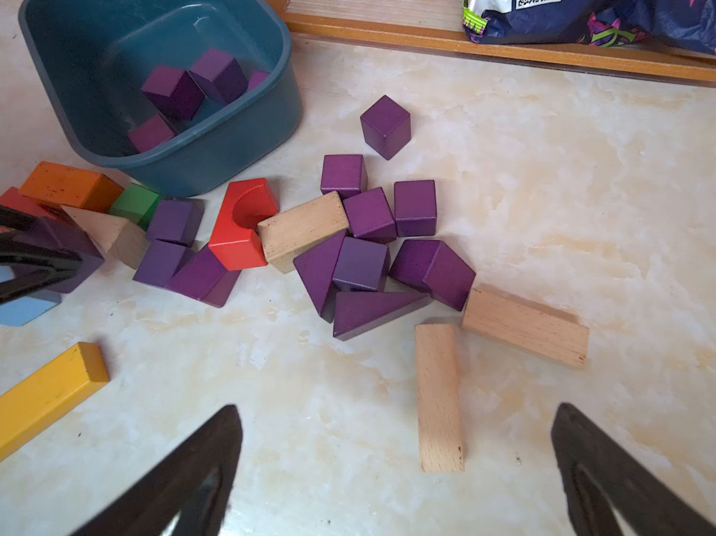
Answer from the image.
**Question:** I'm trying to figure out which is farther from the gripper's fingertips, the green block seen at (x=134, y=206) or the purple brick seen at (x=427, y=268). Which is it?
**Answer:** The green block

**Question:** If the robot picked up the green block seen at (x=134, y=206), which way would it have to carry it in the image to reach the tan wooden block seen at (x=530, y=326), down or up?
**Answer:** Down

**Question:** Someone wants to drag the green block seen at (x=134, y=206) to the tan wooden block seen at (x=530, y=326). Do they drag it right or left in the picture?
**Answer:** Right

